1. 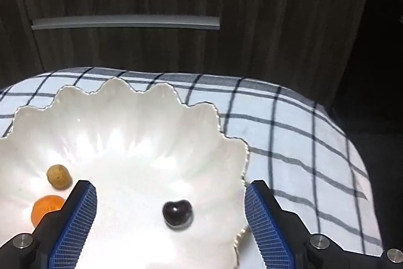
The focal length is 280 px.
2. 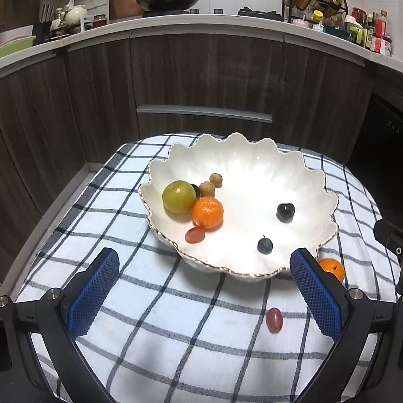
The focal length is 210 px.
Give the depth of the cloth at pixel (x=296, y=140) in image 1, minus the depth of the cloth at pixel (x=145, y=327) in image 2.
5.7 in
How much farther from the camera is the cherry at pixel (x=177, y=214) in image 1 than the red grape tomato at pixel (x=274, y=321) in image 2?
2.3 in
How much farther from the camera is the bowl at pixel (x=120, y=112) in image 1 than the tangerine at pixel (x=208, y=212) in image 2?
2.2 in
